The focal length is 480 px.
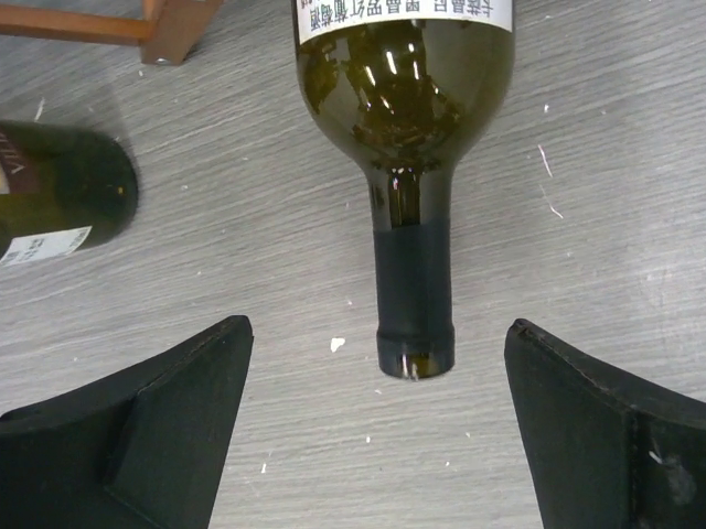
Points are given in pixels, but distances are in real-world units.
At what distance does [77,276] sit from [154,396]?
285 mm

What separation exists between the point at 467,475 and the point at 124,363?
24.0cm

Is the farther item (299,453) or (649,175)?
(299,453)

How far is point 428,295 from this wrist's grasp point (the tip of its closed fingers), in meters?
0.030

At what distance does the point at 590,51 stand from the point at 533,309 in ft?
0.422

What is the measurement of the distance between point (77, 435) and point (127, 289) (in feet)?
0.908

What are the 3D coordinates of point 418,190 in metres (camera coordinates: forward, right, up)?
(0.160, 0.022, 0.025)

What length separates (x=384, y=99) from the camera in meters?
0.144

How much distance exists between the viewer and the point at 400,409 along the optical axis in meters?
0.281

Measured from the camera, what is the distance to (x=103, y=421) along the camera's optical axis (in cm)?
7.6

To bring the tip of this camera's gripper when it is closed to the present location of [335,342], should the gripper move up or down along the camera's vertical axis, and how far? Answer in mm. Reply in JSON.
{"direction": "down", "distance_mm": 26}

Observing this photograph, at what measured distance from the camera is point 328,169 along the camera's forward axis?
0.874 feet

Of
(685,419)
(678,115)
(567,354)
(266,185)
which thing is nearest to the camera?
(685,419)

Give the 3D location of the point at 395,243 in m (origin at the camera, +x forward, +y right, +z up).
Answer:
(0.167, 0.015, 0.008)

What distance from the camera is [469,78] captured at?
5.57 inches

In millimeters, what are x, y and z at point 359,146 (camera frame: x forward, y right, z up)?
(160, 2, 40)

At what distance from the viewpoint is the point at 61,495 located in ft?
0.216

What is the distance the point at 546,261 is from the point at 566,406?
15.8 cm

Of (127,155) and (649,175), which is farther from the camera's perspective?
(127,155)

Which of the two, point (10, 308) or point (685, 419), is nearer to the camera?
point (685, 419)

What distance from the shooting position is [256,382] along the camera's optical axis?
30.7 cm

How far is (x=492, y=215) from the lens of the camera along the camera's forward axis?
0.244 m

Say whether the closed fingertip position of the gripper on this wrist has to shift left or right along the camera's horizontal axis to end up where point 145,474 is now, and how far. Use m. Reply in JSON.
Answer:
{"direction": "left", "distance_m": 0.044}

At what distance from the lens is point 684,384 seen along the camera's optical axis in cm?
23.1

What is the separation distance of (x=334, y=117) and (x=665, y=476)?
131 mm

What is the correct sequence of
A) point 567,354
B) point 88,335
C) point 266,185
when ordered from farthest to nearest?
1. point 88,335
2. point 266,185
3. point 567,354

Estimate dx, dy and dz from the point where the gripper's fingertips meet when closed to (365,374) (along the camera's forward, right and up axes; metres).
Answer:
(0.134, 0.001, -0.045)
